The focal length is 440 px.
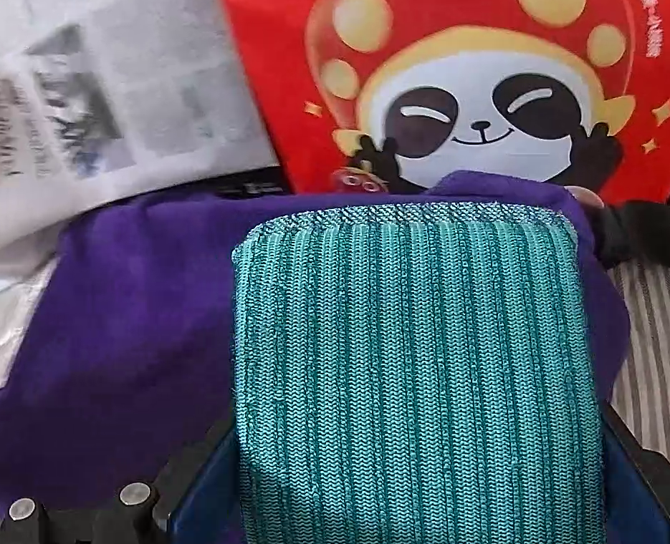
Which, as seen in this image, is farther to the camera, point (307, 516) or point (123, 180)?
point (123, 180)

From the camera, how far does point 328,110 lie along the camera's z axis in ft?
0.690

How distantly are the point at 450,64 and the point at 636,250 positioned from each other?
0.145 metres

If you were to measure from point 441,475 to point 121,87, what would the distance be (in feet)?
0.832

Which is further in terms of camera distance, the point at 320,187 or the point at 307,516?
the point at 320,187

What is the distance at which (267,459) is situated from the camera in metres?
0.091

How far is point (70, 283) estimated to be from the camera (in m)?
0.276

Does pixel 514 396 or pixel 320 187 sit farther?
pixel 320 187

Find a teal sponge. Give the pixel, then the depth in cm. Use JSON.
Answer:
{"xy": [420, 421], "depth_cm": 8.8}

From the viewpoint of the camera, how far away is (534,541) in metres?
0.075

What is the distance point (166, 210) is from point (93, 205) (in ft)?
0.230

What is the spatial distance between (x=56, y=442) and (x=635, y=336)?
33.7cm

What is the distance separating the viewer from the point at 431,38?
0.541 feet

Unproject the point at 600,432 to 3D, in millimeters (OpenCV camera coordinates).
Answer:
(59, 37, 82)

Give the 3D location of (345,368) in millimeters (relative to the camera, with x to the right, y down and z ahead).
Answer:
(2, 21, 95)

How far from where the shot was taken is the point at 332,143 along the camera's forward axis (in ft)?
0.741

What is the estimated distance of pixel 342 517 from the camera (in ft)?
0.277

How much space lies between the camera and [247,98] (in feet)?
0.719
